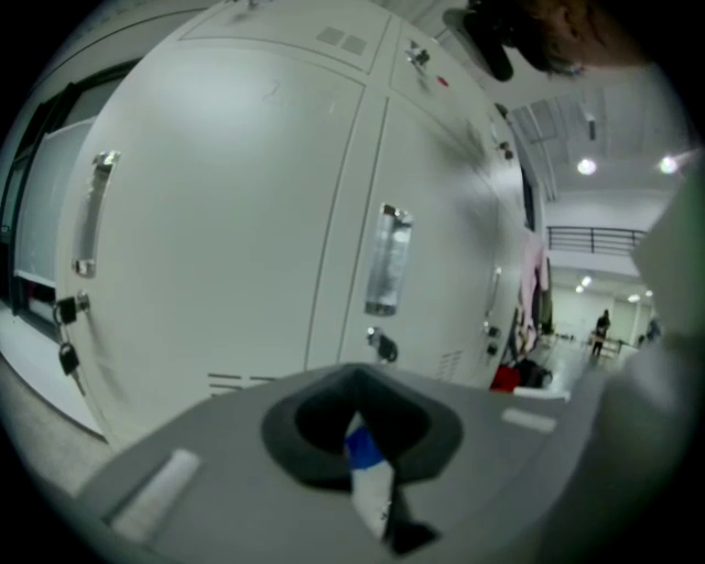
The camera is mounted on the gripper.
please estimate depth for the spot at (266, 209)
Somewhere near 10.8 centimetres.
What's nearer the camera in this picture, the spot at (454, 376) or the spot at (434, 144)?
The spot at (434, 144), I think.
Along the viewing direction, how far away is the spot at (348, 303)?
14.7 centimetres.
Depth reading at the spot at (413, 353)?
I'd say 19.8 centimetres.
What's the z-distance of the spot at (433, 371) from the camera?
22.8 centimetres from the camera.
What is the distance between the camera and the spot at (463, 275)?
I'd say 22.6 centimetres.
